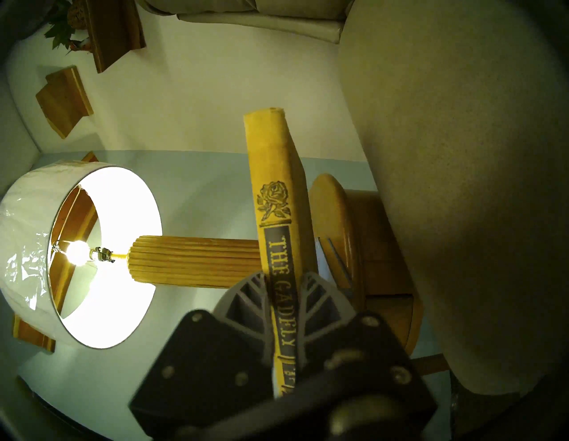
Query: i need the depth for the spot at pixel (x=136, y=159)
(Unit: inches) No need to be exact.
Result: 48
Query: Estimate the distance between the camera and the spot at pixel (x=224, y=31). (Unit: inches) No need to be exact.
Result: 29
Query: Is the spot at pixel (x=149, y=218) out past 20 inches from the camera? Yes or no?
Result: yes
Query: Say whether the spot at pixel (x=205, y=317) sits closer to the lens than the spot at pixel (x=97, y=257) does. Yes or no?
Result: yes
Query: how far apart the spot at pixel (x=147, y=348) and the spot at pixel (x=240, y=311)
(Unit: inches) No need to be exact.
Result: 34
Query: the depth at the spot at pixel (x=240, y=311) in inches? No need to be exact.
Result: 4
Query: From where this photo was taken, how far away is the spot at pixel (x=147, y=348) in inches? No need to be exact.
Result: 27
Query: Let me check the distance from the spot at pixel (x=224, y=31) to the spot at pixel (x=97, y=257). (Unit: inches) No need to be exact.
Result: 36
